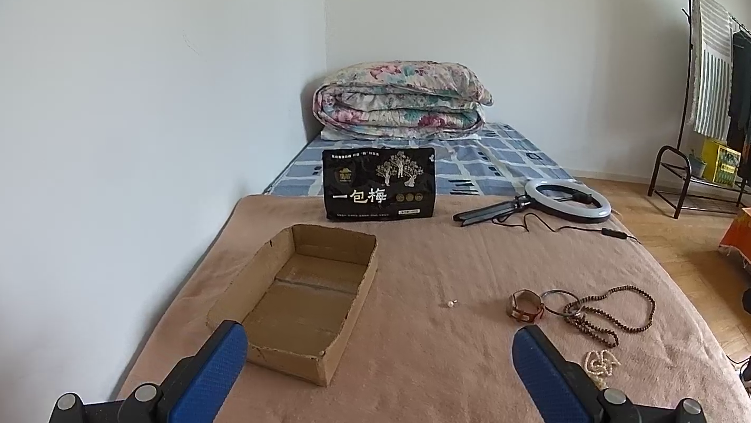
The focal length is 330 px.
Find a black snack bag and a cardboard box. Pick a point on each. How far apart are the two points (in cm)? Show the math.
Black snack bag: pixel (365, 182), depth ≈ 65.8 cm
Cardboard box: pixel (297, 299), depth ≈ 47.5 cm
Difference in the image plane ≈ 22.4 cm
Depth difference = 65.8 - 47.5 = 18.3 cm
Distance = √(difference in the image plane² + depth difference²) = √(22.4² + 18.3²) = 28.9 cm
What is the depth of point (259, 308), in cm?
45.6
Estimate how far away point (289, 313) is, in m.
0.448
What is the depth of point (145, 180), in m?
0.415
